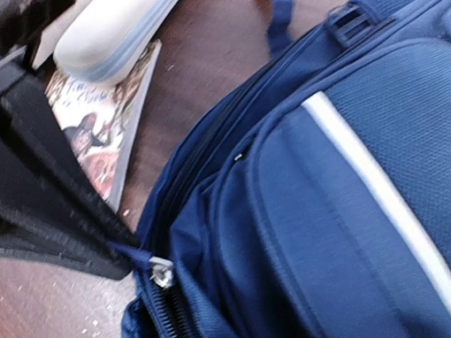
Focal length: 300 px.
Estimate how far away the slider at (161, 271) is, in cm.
12.0
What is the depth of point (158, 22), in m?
0.229
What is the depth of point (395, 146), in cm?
12.0
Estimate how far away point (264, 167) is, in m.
0.126
